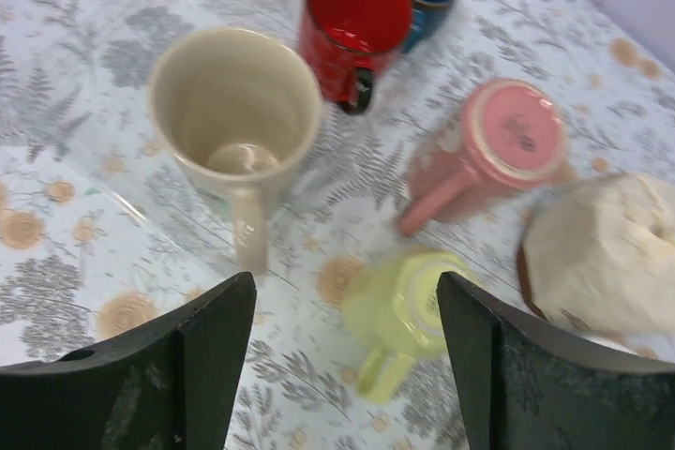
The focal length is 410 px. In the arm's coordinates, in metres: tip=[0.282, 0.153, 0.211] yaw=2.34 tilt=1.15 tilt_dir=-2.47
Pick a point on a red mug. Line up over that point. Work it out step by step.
Red mug: at (360, 27)
Going straight down, the gripper lands at: (297, 312)
Gap right in the image ≈ 0.046 m
Gap up in the image ≈ 0.255 m
Image right, in the arm's axes = (cos(yaw), sin(yaw)) = (cos(2.34), sin(2.34)) = (-0.696, 0.718)
Image up, in the arm's axes = (-sin(yaw), cos(yaw)) = (-0.718, -0.696)
Move = gap right · image right + gap up · image up = 0.046 · (-0.696, 0.718) + 0.255 · (-0.718, -0.696) = (-0.215, -0.144) m
Target = tip + move = (0.282, 0.153) + (-0.215, -0.144) = (0.067, 0.009) m
Length of the move = √((-0.215)² + (-0.144)²) = 0.259 m
Lined up already (within 0.02 m)? 0.259 ≥ 0.02, so no
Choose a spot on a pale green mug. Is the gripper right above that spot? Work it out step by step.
Pale green mug: at (400, 306)
Going straight down, the gripper lands at: (297, 312)
Gap right in the image ≈ 0.054 m
Gap up in the image ≈ -0.002 m
Image right, in the arm's axes = (cos(yaw), sin(yaw)) = (cos(2.34), sin(2.34)) = (-0.696, 0.718)
Image up, in the arm's axes = (-sin(yaw), cos(yaw)) = (-0.718, -0.696)
Move = gap right · image right + gap up · image up = 0.054 · (-0.696, 0.718) + (-0.002) · (-0.718, -0.696) = (-0.036, 0.040) m
Target = tip + move = (0.282, 0.153) + (-0.036, 0.040) = (0.246, 0.193) m
Length of the move = √((-0.036)² + 0.040²) = 0.054 m
Lined up (within 0.02 m)? 0.054 ≥ 0.02, so no
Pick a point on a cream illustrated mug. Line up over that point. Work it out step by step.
Cream illustrated mug: at (232, 103)
Going straight down, the gripper lands at: (297, 312)
Gap right in the image ≈ -0.056 m
Gap up in the image ≈ 0.138 m
Image right, in the arm's axes = (cos(yaw), sin(yaw)) = (cos(2.34), sin(2.34)) = (-0.696, 0.718)
Image up, in the arm's axes = (-sin(yaw), cos(yaw)) = (-0.718, -0.696)
Move = gap right · image right + gap up · image up = -0.056 · (-0.696, 0.718) + 0.138 · (-0.718, -0.696) = (-0.060, -0.136) m
Target = tip + move = (0.282, 0.153) + (-0.060, -0.136) = (0.222, 0.017) m
Length of the move = √((-0.060)² + (-0.136)²) = 0.149 m
Lined up already (within 0.02 m)? 0.149 ≥ 0.02, so no
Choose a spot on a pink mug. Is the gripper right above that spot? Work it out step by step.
Pink mug: at (508, 132)
Going straight down, the gripper lands at: (297, 312)
Gap right in the image ≈ 0.137 m
Gap up in the image ≈ 0.120 m
Image right, in the arm's axes = (cos(yaw), sin(yaw)) = (cos(2.34), sin(2.34)) = (-0.696, 0.718)
Image up, in the arm's axes = (-sin(yaw), cos(yaw)) = (-0.718, -0.696)
Move = gap right · image right + gap up · image up = 0.137 · (-0.696, 0.718) + 0.120 · (-0.718, -0.696) = (-0.182, 0.015) m
Target = tip + move = (0.282, 0.153) + (-0.182, 0.015) = (0.100, 0.168) m
Length of the move = √((-0.182)² + 0.015²) = 0.183 m
Lined up (within 0.02 m)? 0.183 ≥ 0.02, so no
